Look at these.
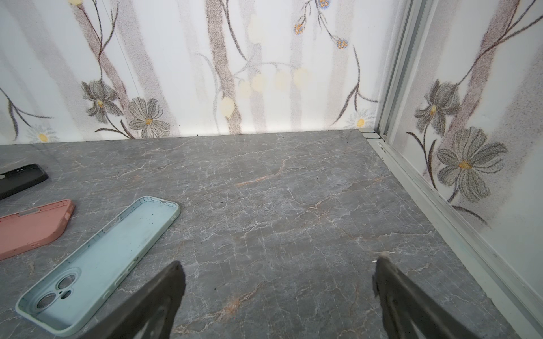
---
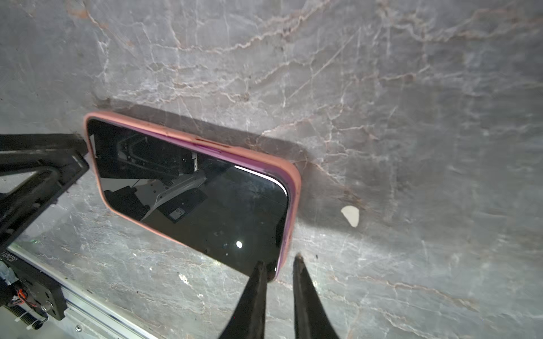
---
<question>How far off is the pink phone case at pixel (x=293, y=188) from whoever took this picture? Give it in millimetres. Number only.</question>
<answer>98</answer>
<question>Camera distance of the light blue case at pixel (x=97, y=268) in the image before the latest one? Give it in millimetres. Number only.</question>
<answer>217</answer>
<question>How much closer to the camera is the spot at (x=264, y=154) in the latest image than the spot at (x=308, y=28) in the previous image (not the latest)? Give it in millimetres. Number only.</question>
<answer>296</answer>
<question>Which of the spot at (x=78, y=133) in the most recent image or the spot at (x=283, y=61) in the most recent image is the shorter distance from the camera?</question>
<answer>spot at (x=283, y=61) in the most recent image</answer>
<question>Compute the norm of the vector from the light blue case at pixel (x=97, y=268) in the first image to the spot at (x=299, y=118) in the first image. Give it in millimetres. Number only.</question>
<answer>440</answer>
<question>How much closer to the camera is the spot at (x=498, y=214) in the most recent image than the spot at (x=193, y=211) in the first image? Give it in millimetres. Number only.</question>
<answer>196</answer>
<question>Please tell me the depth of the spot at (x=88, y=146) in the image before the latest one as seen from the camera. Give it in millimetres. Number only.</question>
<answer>441</answer>
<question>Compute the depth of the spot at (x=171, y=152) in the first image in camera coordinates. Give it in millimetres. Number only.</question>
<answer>411</answer>
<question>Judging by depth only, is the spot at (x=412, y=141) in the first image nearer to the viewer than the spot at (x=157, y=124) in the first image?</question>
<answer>yes</answer>
